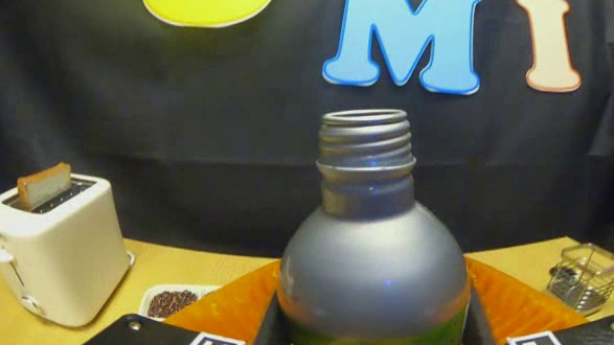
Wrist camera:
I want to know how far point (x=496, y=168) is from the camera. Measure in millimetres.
654 mm.
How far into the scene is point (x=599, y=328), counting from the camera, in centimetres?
Looks like 5.9 cm.
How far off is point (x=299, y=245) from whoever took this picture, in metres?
It's about 0.108 m away.
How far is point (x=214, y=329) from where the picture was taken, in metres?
Roughly 0.097 m.
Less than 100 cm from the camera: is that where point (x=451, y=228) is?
Yes.
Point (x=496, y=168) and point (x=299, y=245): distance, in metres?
About 0.679 m.
